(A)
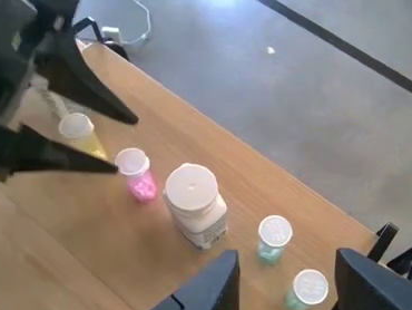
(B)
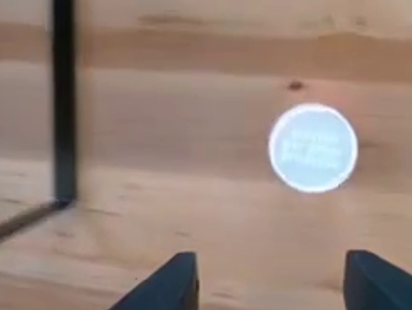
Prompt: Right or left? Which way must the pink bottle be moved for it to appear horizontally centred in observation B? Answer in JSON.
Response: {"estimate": "left"}

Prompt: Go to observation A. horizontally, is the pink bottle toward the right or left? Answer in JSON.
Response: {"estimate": "left"}

